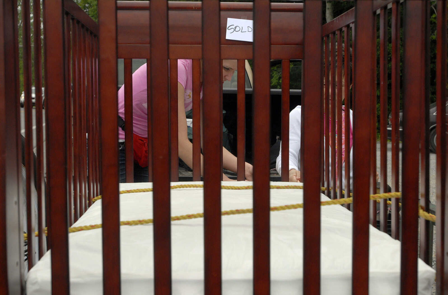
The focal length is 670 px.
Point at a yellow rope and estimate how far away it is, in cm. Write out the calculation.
Position in the image: (233, 212)
Opposite edges: (23, 234), (434, 216)
Span in the image = √((434 - 23)² + (234 - 216)²) = 411 px
Physical span ≈ 102.0 cm
Distance from the camera = focal length · physical span / span in the image = 670 · 102.0 / 411 = 166.3 cm
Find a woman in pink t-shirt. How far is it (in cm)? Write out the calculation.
Position in the image: (182, 118)
Opposite edges: (119, 144), (236, 67)
Span in the image = √((236 - 119)² + (144 - 67)²) = 140 px
Physical span ≈ 53.6 cm
Distance from the camera = focal length · physical span / span in the image = 670 · 53.6 / 140 = 256.5 cm
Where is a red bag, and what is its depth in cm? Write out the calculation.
Position in the image: (140, 150)
Opposite edges: (138, 135), (142, 166)
Span in the image = √((142 - 138)² + (166 - 135)²) = 31 px
Physical span ≈ 12.4 cm
Distance from the camera = focal length · physical span / span in the image = 670 · 12.4 / 31 = 268.0 cm
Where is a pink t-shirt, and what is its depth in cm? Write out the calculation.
Position in the image: (143, 95)
Opposite edges: (118, 127), (191, 68)
Span in the image = √((191 - 118)² + (127 - 68)²) = 94 px
Physical span ≈ 36.7 cm
Distance from the camera = focal length · physical span / span in the image = 670 · 36.7 / 94 = 261.6 cm
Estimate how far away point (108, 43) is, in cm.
144.6
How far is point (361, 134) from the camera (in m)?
1.475
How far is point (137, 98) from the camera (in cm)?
259.9
